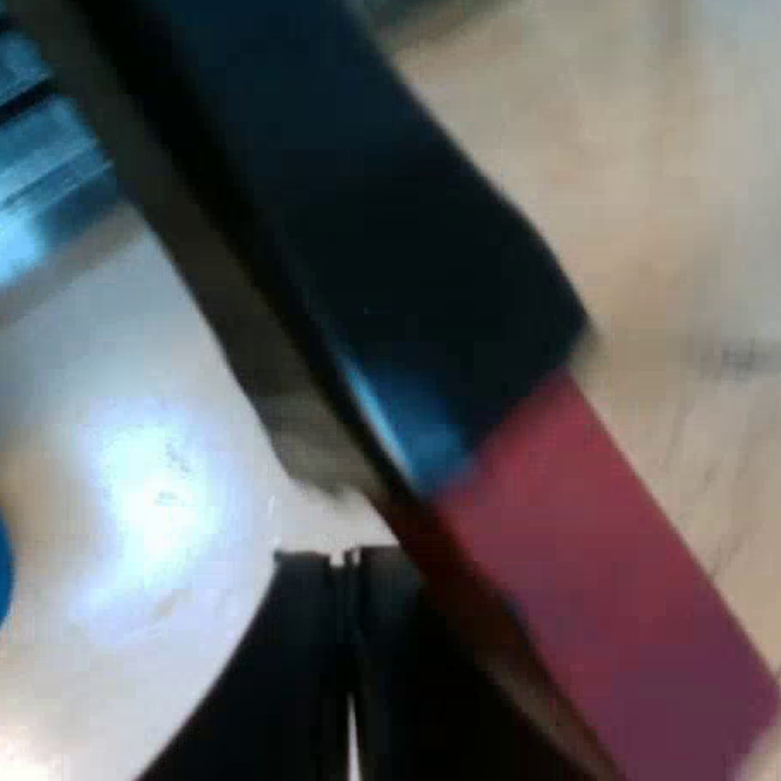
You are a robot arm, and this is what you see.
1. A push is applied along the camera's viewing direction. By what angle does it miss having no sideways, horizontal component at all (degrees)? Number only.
27
